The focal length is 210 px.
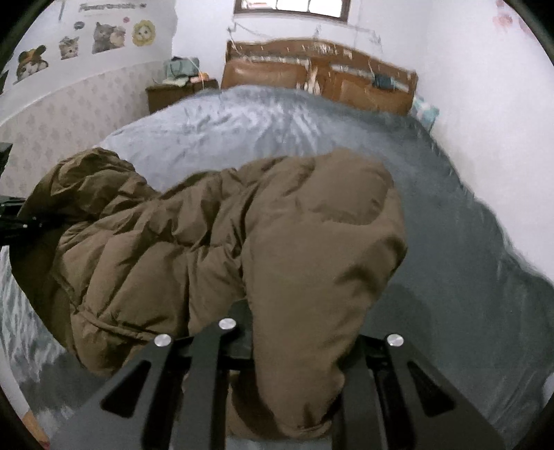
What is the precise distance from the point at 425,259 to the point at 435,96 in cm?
147.8

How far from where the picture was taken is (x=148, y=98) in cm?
154.0

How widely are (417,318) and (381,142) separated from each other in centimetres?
94.4

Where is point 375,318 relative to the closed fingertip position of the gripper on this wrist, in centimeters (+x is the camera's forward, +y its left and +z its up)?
(17.5, -15.9, -11.5)

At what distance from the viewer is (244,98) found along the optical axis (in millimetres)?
1241

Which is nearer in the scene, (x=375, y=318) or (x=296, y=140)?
(x=375, y=318)

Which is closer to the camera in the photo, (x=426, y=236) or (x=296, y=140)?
(x=426, y=236)

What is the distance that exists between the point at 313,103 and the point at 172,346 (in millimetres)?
1559

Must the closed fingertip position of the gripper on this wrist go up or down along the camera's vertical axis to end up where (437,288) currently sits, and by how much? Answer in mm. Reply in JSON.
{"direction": "down", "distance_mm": 96}

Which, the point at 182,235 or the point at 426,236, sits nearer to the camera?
the point at 182,235

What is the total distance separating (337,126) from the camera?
1.030 meters

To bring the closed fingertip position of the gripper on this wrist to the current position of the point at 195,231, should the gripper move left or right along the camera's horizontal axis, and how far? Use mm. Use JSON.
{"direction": "left", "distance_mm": 61}

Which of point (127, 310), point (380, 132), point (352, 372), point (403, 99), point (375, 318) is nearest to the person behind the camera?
point (352, 372)

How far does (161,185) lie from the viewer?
49.9 cm

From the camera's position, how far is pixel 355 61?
133.4 centimetres

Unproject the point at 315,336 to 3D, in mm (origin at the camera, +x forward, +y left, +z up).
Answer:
(70, -14, -40)

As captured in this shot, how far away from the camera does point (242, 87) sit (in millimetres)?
1350

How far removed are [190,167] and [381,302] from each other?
588 mm

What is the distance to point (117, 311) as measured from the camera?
0.356ft

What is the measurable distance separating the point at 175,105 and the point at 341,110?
113.6cm

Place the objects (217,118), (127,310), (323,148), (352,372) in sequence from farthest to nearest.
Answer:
(217,118)
(323,148)
(127,310)
(352,372)

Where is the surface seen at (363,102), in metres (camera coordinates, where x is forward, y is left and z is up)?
(1.436, -0.701, 1.032)

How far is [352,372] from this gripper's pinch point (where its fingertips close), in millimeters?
78

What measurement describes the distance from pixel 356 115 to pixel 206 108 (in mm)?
998

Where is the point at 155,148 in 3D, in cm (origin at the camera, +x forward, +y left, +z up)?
(64.4, 44.8, 28.9)

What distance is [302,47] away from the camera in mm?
1364

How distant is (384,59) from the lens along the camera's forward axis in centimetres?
126.0
